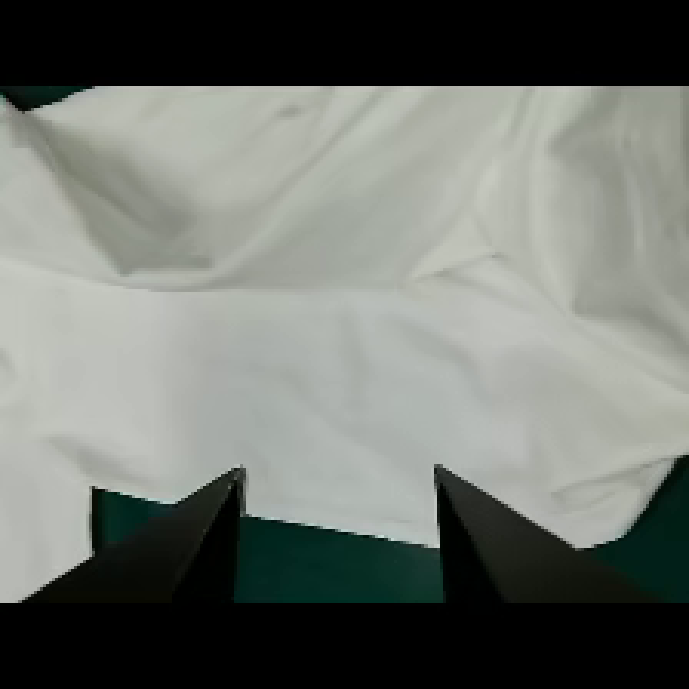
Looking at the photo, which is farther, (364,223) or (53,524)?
(53,524)

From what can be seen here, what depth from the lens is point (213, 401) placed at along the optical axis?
0.404 meters

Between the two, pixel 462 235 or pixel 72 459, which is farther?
pixel 72 459

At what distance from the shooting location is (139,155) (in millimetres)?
408

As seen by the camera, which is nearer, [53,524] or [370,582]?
[370,582]

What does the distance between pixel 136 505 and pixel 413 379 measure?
0.719ft

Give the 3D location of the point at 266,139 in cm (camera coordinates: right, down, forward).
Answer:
(-1.7, -12.3, 35.7)

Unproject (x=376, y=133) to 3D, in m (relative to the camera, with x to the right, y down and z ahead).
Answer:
(0.035, -0.114, 0.322)

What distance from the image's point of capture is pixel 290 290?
14.27 inches

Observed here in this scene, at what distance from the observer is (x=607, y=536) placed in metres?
0.292

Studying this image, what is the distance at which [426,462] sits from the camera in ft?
1.098

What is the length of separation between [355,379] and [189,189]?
5.72 inches

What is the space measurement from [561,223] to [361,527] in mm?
174

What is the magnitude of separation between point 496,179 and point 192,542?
0.752ft

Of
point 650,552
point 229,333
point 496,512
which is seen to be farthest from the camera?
point 229,333

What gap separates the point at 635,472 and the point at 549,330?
0.216 feet

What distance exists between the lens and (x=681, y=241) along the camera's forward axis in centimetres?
26.3

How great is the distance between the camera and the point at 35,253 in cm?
45.0

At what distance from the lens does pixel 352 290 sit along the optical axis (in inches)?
13.48

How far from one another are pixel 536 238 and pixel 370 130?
9.2 cm

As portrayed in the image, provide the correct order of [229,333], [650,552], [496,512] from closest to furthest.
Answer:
[496,512] < [650,552] < [229,333]

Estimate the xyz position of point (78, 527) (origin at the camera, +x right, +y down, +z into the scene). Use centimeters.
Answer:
(-15.5, 10.2, 49.5)

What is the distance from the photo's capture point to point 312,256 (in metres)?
0.352
